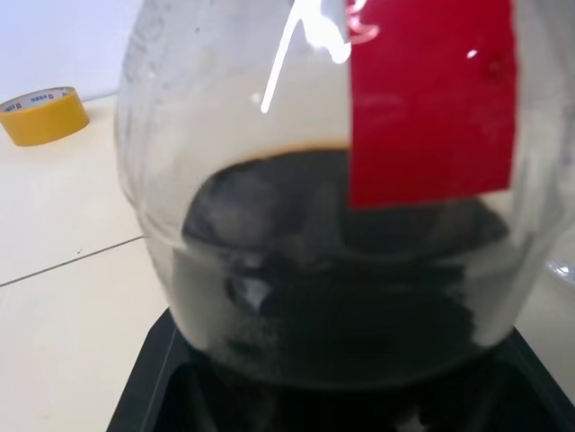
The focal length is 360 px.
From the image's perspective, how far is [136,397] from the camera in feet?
0.196

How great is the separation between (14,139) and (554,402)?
0.570 metres

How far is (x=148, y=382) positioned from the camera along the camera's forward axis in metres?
0.061

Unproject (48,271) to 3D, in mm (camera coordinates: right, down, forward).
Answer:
(-167, 37, 244)

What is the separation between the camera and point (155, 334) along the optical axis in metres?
0.075

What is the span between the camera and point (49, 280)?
0.235 metres

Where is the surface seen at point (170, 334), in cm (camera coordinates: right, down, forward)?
(-2.4, 2.3, 7.1)

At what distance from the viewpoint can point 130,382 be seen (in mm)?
65

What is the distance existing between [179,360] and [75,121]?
518 mm

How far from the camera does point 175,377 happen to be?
62 millimetres

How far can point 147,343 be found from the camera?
0.241 ft

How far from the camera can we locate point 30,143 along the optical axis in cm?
45.0
